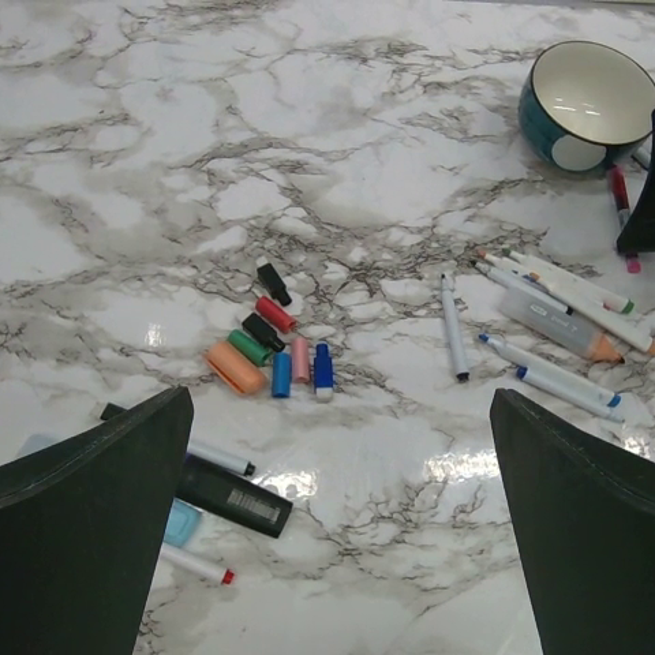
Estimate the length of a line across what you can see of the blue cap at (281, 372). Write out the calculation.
Actual size ≈ 3.2 cm
Edges: (280, 397), (282, 353)
Apparent size = √((282 − 280)² + (397 − 353)²) = 44 px
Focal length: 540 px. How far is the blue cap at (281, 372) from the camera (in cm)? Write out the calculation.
Depth = focal length × actual size / apparent size = 540 × 3.2 / 44 = 39.3 cm
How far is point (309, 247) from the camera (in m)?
0.420
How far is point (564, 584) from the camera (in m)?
0.098
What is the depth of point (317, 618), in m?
0.322
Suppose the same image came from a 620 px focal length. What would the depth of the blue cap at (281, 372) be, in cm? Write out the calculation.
Depth = focal length × actual size / apparent size = 620 × 3.2 / 44 = 45.1 cm
